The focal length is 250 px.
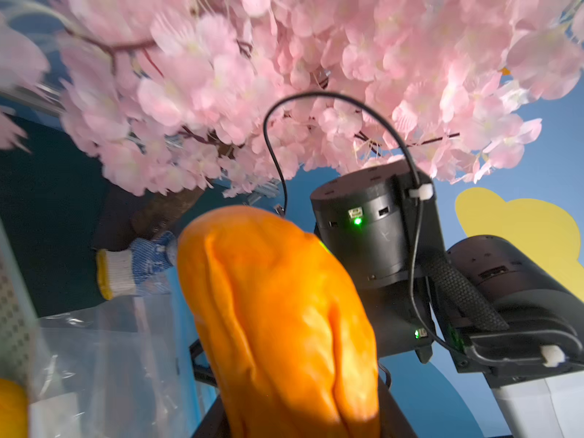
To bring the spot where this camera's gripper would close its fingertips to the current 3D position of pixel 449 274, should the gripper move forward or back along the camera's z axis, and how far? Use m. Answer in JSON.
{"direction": "forward", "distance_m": 0.035}

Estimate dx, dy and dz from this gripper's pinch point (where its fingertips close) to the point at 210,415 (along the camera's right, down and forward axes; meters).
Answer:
(-0.025, -0.008, -0.028)

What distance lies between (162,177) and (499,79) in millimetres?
293

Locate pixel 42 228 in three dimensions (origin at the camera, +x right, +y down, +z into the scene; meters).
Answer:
(-0.335, 0.013, 0.340)

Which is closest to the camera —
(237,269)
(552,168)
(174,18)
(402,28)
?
(237,269)

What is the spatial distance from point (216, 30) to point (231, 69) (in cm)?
1.7

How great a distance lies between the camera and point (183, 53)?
0.458ft

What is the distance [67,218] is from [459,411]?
87.2 cm

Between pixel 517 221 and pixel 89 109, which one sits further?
pixel 517 221

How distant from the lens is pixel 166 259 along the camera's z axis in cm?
44.7

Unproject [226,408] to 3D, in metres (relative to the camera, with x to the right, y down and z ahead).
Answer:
(-0.017, 0.046, 0.061)

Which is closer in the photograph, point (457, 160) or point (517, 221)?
point (457, 160)

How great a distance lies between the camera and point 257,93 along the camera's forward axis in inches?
6.89

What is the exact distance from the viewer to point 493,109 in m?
0.212

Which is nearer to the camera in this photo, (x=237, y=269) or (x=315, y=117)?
(x=237, y=269)

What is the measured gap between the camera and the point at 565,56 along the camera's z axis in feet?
0.501

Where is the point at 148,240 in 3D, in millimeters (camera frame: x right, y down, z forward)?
(-249, 37, 432)

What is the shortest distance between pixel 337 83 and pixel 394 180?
15.4 cm

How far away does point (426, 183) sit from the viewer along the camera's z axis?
0.127m

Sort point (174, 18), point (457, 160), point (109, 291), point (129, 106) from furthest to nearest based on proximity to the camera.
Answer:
point (109, 291)
point (457, 160)
point (129, 106)
point (174, 18)

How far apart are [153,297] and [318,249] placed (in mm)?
426

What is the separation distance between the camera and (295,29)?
22.8 cm

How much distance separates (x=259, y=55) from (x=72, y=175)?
1.213ft

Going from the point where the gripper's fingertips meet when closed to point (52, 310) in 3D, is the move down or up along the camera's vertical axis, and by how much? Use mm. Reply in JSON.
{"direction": "down", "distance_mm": 48}

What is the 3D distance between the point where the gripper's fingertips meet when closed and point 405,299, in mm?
86

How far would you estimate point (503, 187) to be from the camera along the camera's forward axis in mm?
566

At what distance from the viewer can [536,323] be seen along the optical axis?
0.127m
